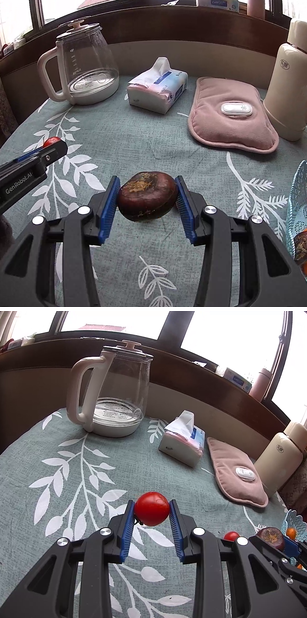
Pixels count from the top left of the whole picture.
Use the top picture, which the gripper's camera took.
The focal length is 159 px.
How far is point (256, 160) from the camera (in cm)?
20.8
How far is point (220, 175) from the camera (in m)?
0.20
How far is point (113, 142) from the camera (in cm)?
26.2
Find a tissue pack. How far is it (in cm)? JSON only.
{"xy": [158, 87], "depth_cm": 29.6}
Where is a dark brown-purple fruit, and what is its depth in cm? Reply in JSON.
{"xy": [147, 196], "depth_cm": 9.3}
